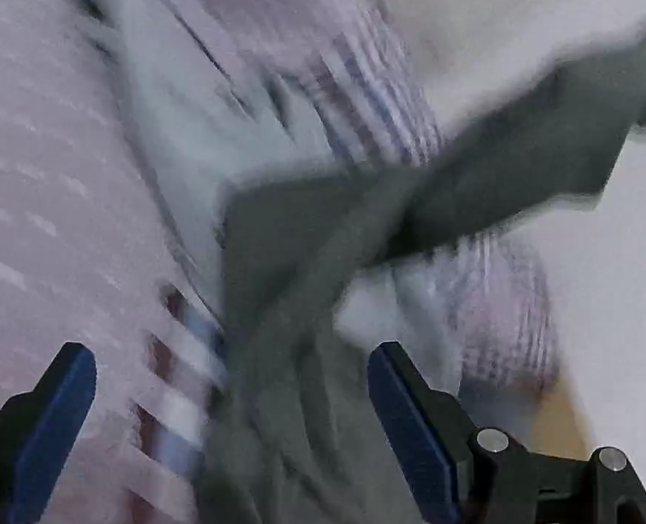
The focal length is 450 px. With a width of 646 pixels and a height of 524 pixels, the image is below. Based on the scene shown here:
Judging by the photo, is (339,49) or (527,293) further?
(527,293)

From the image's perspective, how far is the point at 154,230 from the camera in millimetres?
266

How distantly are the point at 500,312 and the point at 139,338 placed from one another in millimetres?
1026

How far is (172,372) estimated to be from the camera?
0.224 metres

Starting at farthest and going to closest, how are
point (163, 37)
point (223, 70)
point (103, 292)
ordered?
point (223, 70) > point (163, 37) > point (103, 292)

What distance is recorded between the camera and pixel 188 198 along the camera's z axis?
0.302 meters

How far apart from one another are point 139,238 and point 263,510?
0.566 ft

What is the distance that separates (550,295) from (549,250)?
0.744 ft

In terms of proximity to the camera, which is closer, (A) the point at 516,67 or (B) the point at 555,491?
(B) the point at 555,491

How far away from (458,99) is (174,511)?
4.155 ft

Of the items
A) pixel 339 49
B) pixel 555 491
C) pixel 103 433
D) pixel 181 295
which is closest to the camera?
pixel 555 491

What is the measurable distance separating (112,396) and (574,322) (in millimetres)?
1758

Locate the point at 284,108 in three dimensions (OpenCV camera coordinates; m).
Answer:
(-0.045, -0.194, 0.553)

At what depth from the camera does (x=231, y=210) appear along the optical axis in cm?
33.3

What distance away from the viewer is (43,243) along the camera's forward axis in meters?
0.175

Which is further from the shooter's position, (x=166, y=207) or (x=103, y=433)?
(x=166, y=207)

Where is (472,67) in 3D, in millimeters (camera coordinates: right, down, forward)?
(441, -526, 1145)

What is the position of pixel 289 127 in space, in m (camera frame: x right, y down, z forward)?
(-0.040, -0.172, 0.564)

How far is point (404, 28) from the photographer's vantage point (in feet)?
3.479

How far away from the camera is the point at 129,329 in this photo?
0.209m

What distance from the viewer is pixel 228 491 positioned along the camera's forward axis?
8.28 inches

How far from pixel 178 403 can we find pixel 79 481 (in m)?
0.084

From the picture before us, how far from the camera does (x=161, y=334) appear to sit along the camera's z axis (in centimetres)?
23.1
